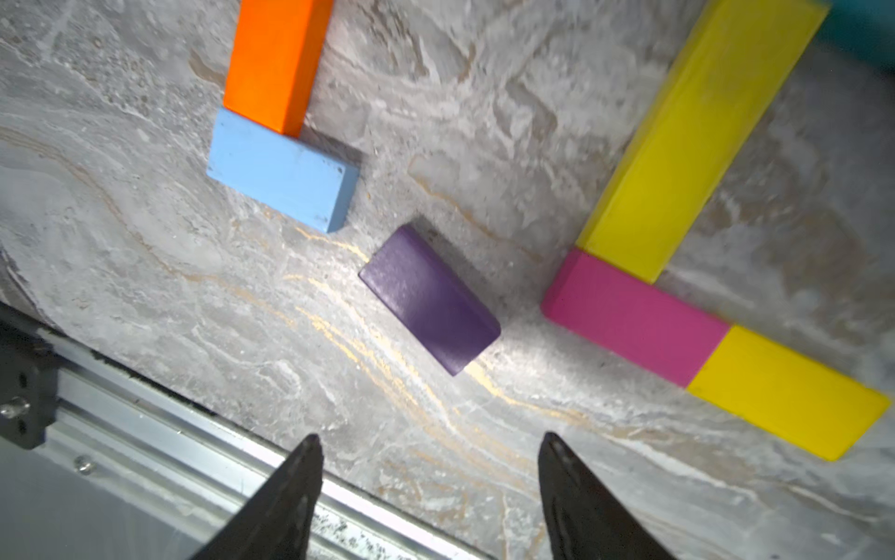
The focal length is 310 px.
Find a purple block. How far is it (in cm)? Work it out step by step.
Location: (428, 300)
Opposite edges: (381, 248), (479, 352)
Apparent size = √((479 - 381)² + (352 - 248)²) = 143 px
Actual size ≈ 5.9 cm
Distance from the camera = focal length · actual size / apparent size = 310 · 5.9 / 143 = 12.8 cm
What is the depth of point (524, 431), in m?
0.15
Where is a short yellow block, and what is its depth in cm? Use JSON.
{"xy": [784, 388], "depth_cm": 11.8}
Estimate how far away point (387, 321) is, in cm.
15.5
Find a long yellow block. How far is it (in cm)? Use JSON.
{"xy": [697, 140], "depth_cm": 10.6}
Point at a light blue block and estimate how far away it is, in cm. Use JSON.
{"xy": [280, 170], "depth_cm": 13.2}
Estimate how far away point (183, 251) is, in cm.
16.5
